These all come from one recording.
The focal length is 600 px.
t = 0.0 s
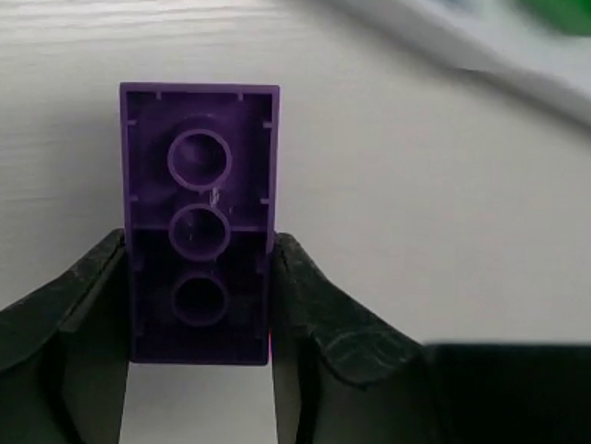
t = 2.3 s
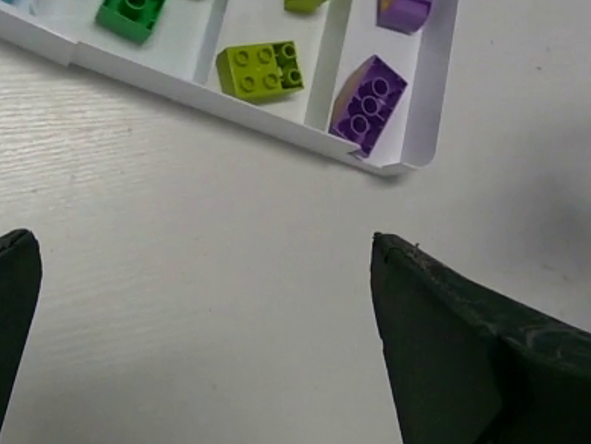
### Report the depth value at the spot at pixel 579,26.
53.2 centimetres

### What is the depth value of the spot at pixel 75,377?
31.9 centimetres

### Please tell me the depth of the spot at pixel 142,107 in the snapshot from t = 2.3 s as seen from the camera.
34.4 centimetres

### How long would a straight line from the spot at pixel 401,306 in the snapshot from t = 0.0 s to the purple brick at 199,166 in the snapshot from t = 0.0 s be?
14.4 centimetres

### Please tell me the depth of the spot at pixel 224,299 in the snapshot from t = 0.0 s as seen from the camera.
13.2 centimetres

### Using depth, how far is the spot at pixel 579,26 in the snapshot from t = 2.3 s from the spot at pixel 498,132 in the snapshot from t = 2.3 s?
14.4 centimetres

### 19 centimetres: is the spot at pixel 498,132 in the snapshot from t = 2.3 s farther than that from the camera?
yes

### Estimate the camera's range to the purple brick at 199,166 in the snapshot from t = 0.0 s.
12.6 centimetres

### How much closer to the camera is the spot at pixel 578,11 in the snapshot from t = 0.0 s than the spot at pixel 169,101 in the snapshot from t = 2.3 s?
14.9 centimetres

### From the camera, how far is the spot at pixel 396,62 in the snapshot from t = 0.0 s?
21.7 centimetres

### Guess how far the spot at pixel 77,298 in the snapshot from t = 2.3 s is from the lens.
32.1 centimetres

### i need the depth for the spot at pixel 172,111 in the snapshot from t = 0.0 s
12.3 centimetres

